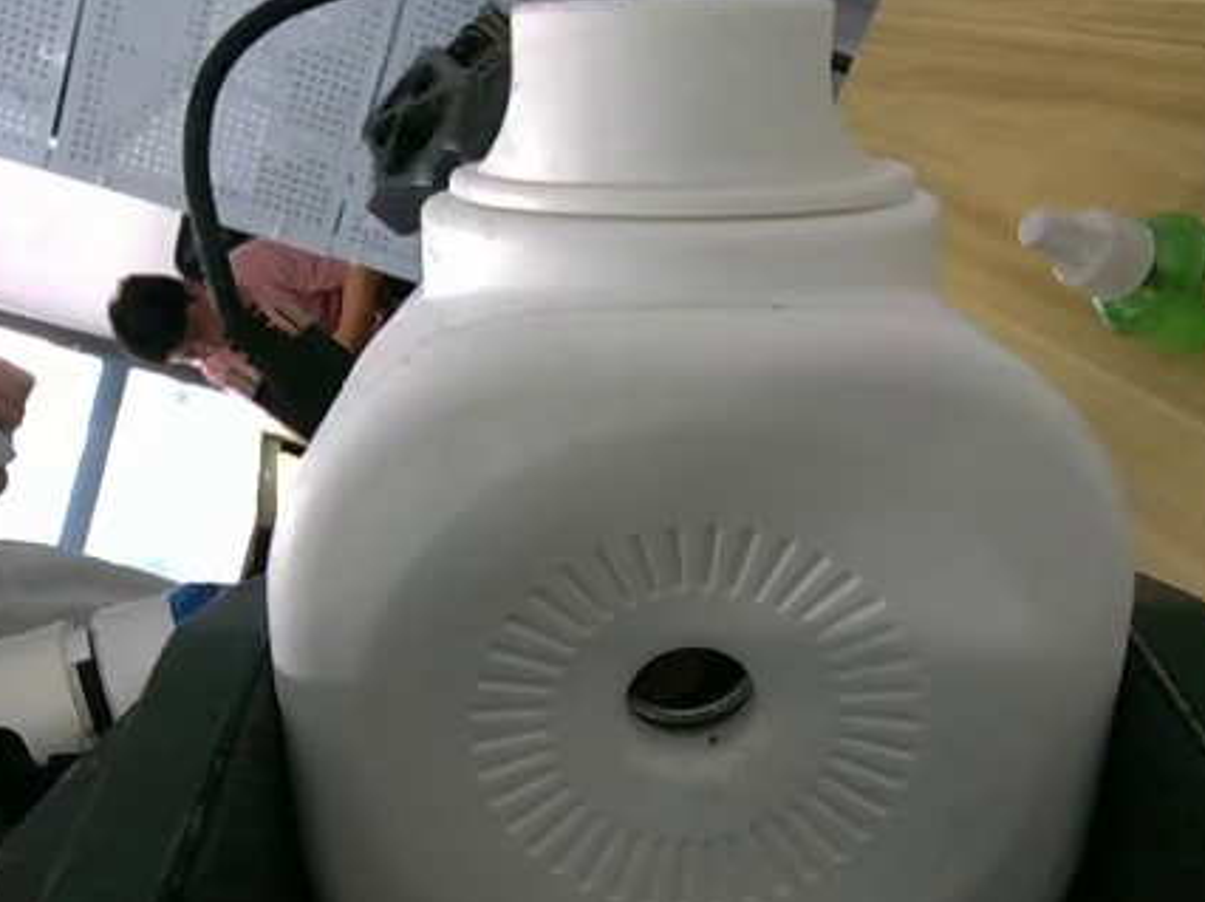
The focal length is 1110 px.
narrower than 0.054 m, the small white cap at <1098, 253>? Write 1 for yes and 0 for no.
1
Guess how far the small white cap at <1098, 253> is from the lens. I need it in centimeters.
35.7
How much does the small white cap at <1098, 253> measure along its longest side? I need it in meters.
0.045
